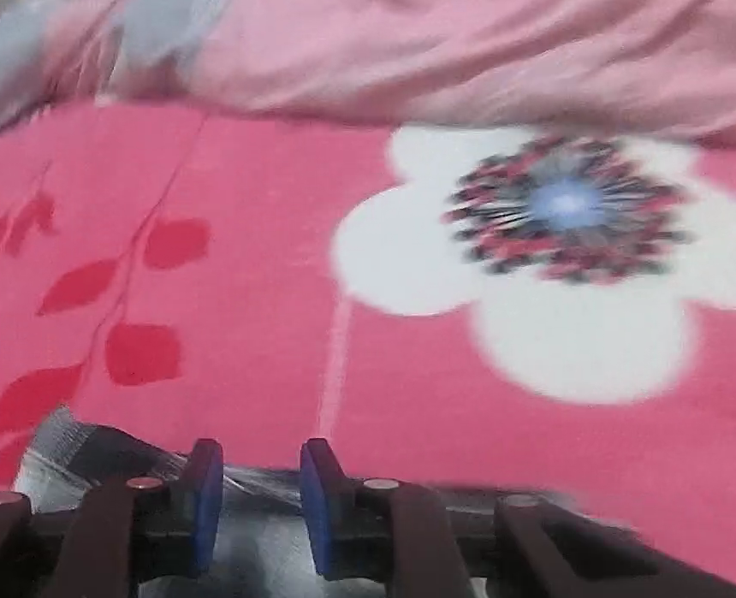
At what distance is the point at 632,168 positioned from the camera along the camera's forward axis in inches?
14.26

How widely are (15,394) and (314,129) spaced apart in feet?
0.90

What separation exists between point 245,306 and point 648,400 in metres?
0.21

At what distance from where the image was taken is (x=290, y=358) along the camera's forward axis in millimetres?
305

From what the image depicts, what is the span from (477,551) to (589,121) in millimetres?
371

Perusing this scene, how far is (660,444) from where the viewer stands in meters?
0.23

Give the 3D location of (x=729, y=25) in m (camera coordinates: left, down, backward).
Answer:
(-0.256, -0.183, -0.360)

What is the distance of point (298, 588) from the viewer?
173 millimetres

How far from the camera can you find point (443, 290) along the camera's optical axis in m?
0.32

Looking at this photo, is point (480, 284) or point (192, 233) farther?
point (192, 233)

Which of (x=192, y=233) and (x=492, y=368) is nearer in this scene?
(x=492, y=368)

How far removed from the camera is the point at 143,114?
54.2cm

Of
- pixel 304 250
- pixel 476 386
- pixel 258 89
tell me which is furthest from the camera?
pixel 258 89

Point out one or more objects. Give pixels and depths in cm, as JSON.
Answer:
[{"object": "garment", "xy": [86, 464], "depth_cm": 21.4}]

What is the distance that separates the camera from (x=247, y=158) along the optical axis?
1.451 ft

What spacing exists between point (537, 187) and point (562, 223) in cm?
3.5

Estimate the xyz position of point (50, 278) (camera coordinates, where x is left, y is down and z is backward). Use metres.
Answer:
(0.210, -0.015, -0.388)

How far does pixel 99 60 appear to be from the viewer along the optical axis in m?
0.57
